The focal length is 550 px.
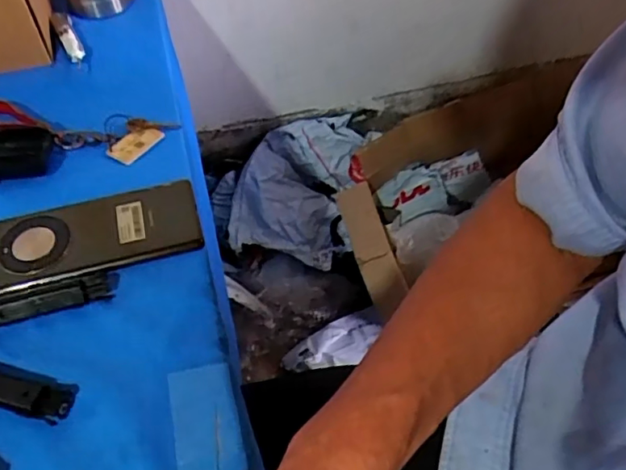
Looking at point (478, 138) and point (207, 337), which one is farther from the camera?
point (478, 138)

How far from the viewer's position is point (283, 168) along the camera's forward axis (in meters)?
1.014

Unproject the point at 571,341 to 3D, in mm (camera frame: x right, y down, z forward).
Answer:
(210, 86, 459)

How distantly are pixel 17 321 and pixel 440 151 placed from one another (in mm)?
779

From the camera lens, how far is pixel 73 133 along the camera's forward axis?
50.6cm

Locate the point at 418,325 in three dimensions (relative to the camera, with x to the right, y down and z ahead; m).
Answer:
(0.060, 0.052, 0.320)

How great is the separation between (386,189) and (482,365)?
2.363ft

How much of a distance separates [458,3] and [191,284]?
30.83 inches

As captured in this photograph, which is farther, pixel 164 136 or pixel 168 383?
pixel 164 136

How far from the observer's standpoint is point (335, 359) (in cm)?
101.2

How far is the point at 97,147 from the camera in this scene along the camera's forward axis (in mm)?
504

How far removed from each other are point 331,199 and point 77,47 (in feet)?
1.973

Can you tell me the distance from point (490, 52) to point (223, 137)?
530 millimetres

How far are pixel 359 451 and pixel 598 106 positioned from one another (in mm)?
230

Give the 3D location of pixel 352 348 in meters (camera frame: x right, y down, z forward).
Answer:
(0.072, 0.211, 1.032)

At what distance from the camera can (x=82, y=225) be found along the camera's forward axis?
436mm

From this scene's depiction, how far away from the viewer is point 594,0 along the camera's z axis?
1.087 m

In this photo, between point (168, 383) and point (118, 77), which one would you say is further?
point (118, 77)

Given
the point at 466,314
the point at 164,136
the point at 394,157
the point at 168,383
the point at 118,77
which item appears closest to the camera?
the point at 466,314

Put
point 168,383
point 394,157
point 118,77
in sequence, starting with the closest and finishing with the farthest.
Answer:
point 168,383 → point 118,77 → point 394,157

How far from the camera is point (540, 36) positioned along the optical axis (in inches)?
42.67

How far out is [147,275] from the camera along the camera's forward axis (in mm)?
423

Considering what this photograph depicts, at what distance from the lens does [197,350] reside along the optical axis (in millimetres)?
385
